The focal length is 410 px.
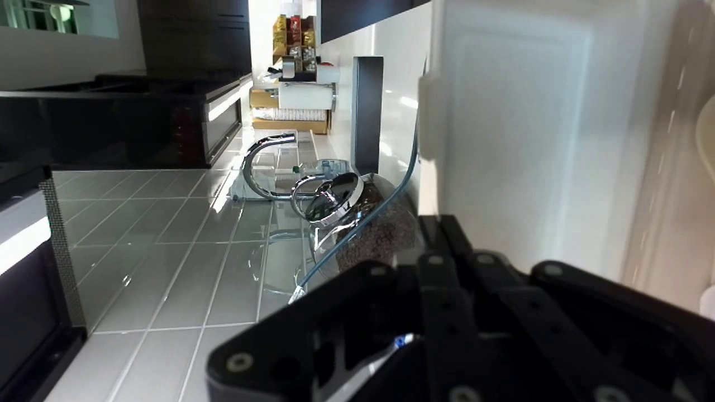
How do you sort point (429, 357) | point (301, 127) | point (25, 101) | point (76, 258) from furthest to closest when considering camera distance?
1. point (301, 127)
2. point (25, 101)
3. point (76, 258)
4. point (429, 357)

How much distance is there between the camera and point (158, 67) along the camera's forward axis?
13.753 feet

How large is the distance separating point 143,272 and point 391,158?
0.674m

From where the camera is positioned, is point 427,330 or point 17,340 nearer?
point 427,330

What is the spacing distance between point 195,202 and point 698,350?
159.7cm

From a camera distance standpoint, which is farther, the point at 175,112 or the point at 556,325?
the point at 175,112

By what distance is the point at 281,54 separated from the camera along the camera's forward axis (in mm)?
4643

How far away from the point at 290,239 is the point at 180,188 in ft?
2.352

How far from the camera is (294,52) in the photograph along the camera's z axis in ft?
14.893

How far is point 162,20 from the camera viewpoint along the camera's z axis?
412.2cm

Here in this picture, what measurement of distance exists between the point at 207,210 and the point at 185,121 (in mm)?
687

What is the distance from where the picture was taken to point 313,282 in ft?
2.533

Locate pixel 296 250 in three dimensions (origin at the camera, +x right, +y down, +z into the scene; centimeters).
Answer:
(-18.2, 13.7, 116.8)

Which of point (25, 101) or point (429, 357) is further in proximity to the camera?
point (25, 101)

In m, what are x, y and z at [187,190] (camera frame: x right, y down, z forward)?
(-0.708, -0.047, 1.679)

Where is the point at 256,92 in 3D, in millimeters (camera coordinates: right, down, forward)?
(-678, -709, 2656)

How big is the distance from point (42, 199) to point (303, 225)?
2.477 feet

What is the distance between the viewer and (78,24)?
3.361 meters

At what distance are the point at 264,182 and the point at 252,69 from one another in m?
3.403

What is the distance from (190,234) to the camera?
124.9 cm

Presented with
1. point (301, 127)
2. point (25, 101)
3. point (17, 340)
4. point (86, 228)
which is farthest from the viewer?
point (301, 127)

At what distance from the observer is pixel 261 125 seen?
103.49 inches

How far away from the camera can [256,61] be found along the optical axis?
471.7 centimetres
